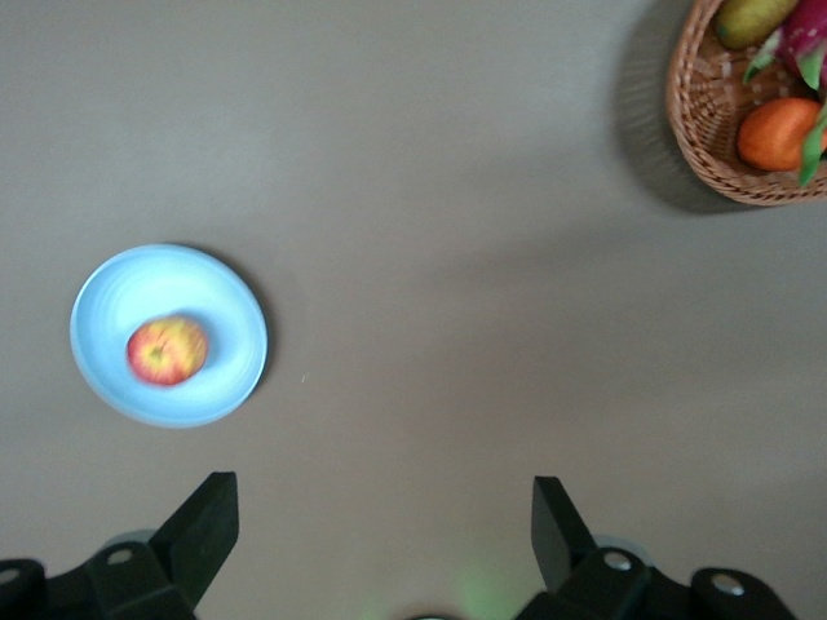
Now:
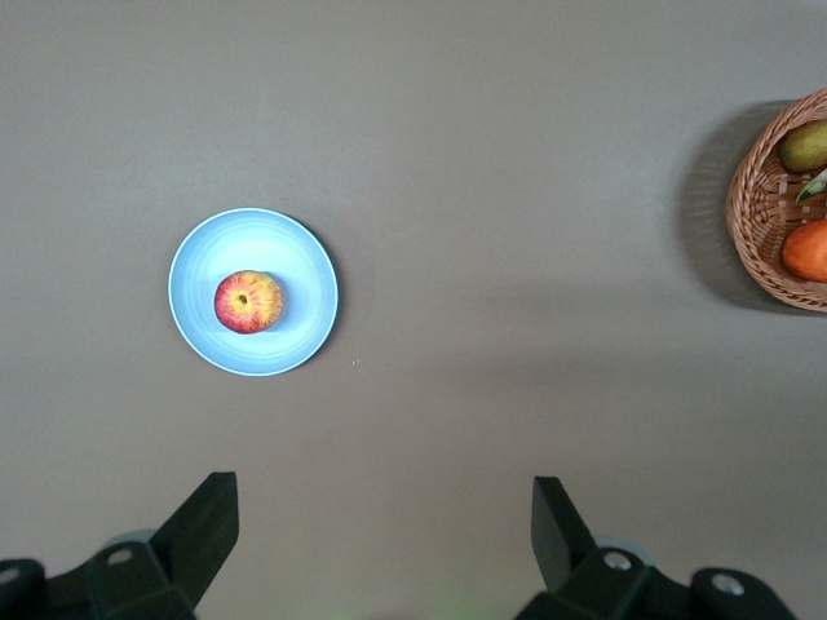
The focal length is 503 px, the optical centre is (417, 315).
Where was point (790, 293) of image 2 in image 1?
[753, 193]
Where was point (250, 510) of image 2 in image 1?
[245, 545]
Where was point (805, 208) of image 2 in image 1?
[756, 87]
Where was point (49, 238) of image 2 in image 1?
out of view
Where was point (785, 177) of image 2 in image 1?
[726, 57]
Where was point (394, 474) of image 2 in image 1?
[379, 475]
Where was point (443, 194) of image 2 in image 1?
[347, 174]
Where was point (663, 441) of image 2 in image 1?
[648, 373]
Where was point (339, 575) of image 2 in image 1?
[352, 580]
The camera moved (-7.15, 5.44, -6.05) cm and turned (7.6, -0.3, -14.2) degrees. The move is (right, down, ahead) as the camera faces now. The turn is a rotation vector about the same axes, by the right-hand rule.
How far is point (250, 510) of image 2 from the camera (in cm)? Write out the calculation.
Match in image 1: (245, 545)
Lens distortion: small
Without the rotation = (245, 545) rotated by (-7.6, 0.3, 14.2) degrees = (173, 576)
Disparity in x = 173 - 250 = -77 px
Pixels from centre = 173 - 417 = -244 px
Depth = (focal length · move right - pixels from centre · move ahead) / disparity = (503 · (-7.15) - (-244) · (-6.05)) / (-77) = (-3596.45 - 1476.2) / (-77) = -5072.65 / (-77) = 65.9 cm
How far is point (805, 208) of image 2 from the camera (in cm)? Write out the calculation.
Match in image 1: (756, 87)
Lens distortion: small
Without the rotation = (756, 87) rotated by (-7.6, 0.3, 14.2) degrees = (783, 247)
Disparity in y = 247 - 208 = 39 px
Pixels from centre = 247 - 315 = -68 px
Depth = (focal length · move down - pixels from centre · move ahead) / disparity = (503 · 5.44 - (-68) · (-6.05)) / 39 = (2736.32 - 411.4) / 39 = 2324.92 / 39 = 59.6 cm
